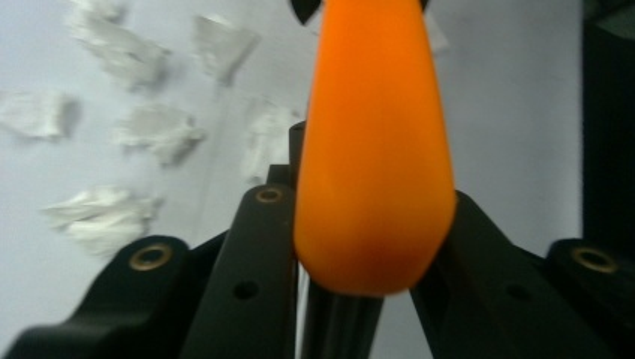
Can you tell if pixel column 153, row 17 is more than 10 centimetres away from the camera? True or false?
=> True
